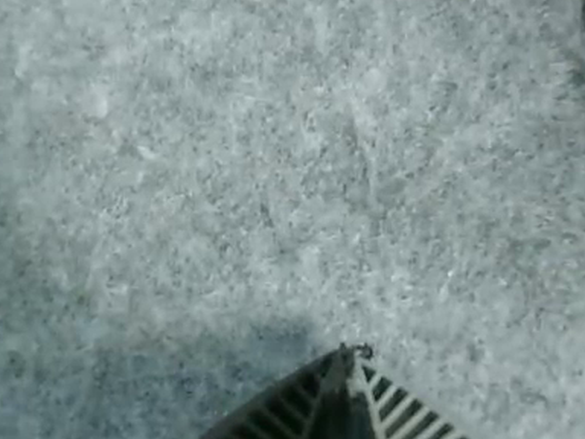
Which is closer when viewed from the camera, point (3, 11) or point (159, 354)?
point (159, 354)

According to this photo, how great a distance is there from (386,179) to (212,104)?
40 mm

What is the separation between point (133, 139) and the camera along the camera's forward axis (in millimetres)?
151

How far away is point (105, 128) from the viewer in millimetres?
153

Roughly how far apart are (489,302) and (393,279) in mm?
19

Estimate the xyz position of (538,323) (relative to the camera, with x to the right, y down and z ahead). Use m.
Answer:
(0.047, 0.020, 0.128)

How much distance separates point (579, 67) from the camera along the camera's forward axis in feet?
0.442

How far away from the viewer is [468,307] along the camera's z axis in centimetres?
13.1

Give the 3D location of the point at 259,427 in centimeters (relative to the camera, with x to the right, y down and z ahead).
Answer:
(-0.5, 3.2, 10.6)

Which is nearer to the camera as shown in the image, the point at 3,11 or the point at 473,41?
the point at 473,41

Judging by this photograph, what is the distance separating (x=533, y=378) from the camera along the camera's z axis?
0.413 feet

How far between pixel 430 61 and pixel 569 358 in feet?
0.215

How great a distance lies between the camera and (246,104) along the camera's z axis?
0.484 feet

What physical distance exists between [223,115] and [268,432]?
0.070 metres

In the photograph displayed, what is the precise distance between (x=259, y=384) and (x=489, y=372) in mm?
45

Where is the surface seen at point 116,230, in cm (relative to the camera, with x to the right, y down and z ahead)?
(-3.6, 0.3, 14.8)

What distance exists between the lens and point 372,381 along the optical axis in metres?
0.114

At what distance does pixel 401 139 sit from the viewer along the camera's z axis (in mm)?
140

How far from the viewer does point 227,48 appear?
15.1 cm
